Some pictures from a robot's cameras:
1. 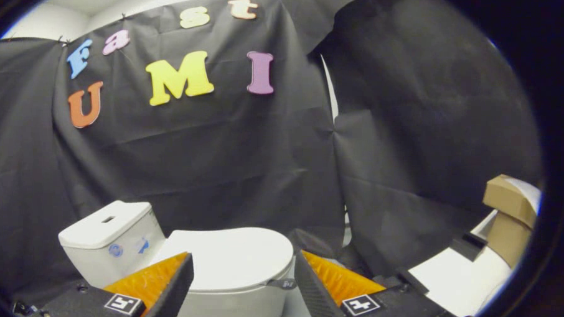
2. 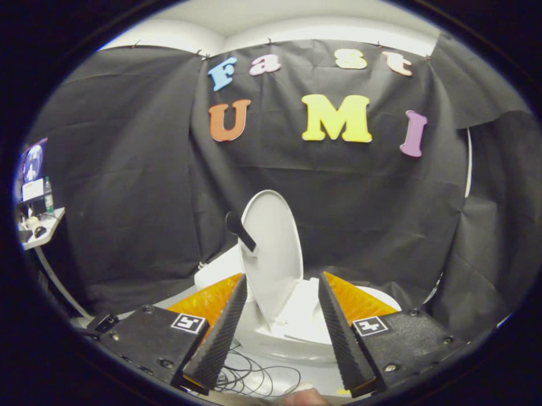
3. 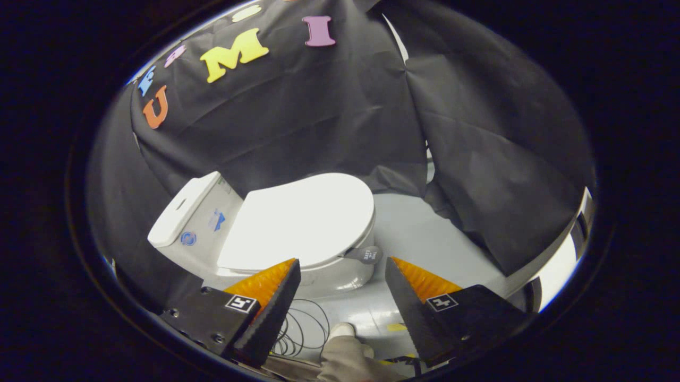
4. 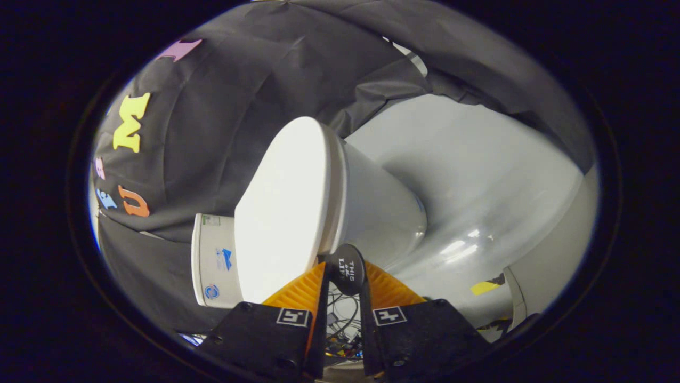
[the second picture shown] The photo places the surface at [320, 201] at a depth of 106.1 cm.
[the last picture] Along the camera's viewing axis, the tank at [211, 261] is 36.0 cm out.
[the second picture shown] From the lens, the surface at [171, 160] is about 107.4 cm away.
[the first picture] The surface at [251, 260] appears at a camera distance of 48.3 cm.
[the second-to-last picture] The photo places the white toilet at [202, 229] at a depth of 36.1 cm.
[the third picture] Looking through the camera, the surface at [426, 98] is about 56.8 cm away.
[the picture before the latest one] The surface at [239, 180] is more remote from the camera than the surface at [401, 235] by 23.0 cm.
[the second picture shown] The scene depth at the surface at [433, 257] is 74.7 cm.
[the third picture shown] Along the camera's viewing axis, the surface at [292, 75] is 66.1 cm out.
